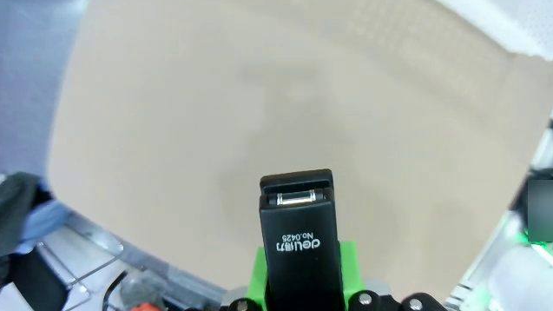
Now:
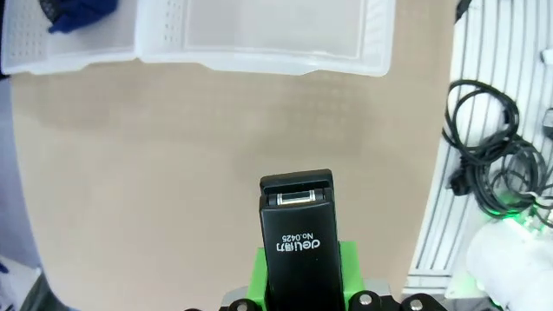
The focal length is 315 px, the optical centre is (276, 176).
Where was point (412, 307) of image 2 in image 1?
on the gripper
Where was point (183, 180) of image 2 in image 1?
[314, 82]
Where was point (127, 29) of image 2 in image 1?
out of view
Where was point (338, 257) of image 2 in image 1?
on the gripper
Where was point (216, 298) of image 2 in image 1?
hidden
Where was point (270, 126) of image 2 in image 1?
[424, 65]
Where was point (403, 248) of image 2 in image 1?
[481, 231]
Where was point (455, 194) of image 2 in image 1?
[506, 207]
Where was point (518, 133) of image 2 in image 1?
out of view
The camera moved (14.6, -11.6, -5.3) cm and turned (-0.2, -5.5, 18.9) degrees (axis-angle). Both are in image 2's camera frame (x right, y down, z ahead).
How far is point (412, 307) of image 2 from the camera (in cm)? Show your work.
Same point in image 1: it moves with the camera, so can't triangulate
Depth ≈ 9.4 cm
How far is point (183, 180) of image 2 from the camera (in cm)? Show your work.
Same point in image 1: (314, 82)
Lens distortion: small
Without the rotation = (314, 82) rotated by (0.2, 5.5, -18.9) degrees = (311, 67)
Disparity in x = 311 - 183 = 128 px
Pixels from centre = 311 - 276 = 35 px
Depth = (focal length × move right - pixels from centre × move ahead) / disparity = (315 × 14.6 - 35 × (-5.3)) / 128 = (4599 - (-185.5)) / 128 = 4784.5 / 128 = 37.4 cm
